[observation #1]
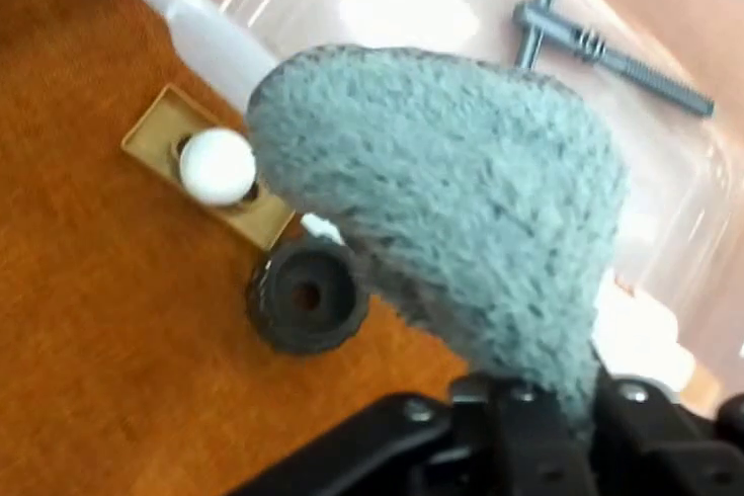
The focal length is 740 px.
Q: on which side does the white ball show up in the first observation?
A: left
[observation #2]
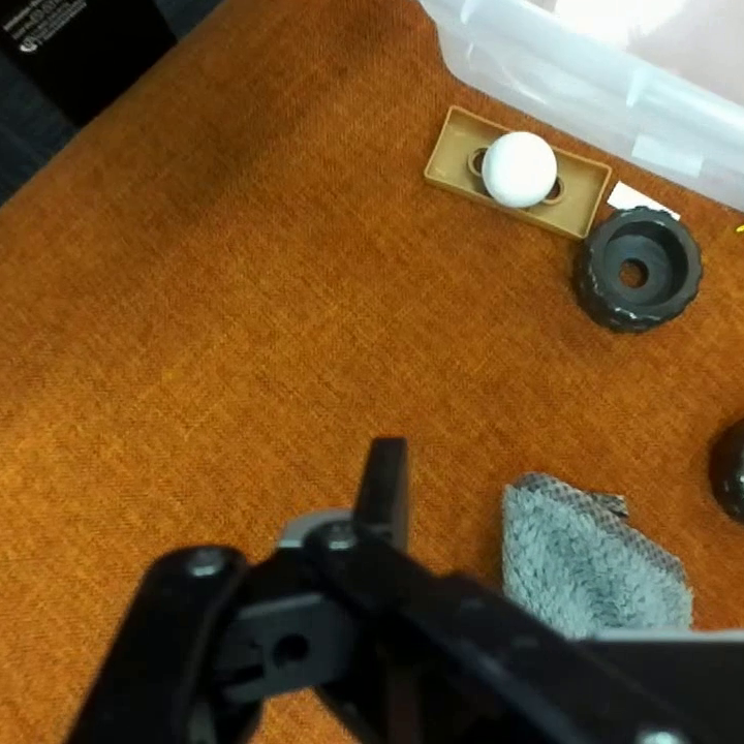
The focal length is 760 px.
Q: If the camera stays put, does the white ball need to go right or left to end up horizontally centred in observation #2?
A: left
